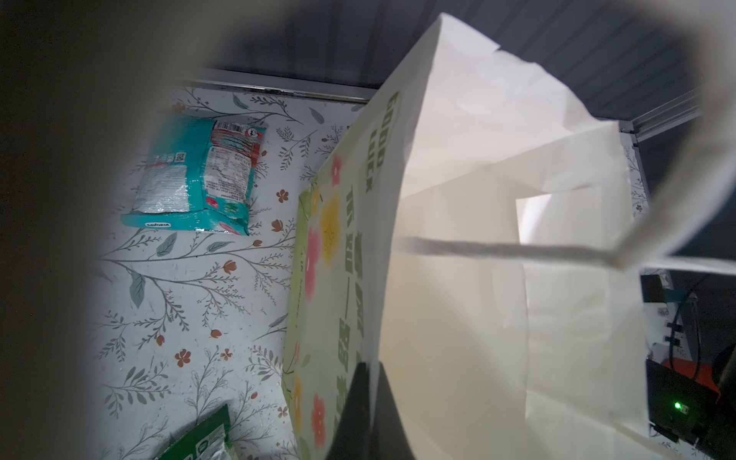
How far does the point at (154, 265) lie from the point of view of this shot (cm)? Number only. Answer: 30.7
the depth at the point at (223, 184) (cm)? Number only. Answer: 30.4
So how far away from us is the point at (474, 61) in this picture (cm)? Number only. Answer: 7.7
In this picture, how far from the camera is the point at (215, 241) (cm)? Number only. Answer: 32.7
What is the true 3D distance from the point at (295, 206) to the point at (154, 265) (cm)? Number only. Answer: 17.7
From the camera, how far is the point at (295, 206) (cm)? Number only. Answer: 35.9
